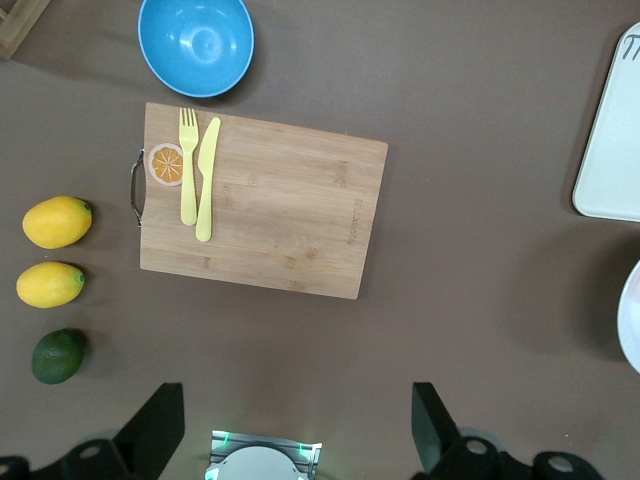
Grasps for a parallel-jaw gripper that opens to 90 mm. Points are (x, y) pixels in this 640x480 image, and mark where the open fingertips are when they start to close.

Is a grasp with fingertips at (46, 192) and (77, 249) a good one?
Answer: Yes

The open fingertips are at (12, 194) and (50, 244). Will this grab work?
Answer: No

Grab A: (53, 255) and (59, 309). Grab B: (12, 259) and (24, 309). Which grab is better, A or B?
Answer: A

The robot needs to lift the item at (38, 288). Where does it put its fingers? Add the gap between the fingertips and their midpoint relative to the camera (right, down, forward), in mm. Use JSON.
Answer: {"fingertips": [[33, 257], [74, 306]], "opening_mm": 89, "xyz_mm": [-391, 56, 559]}

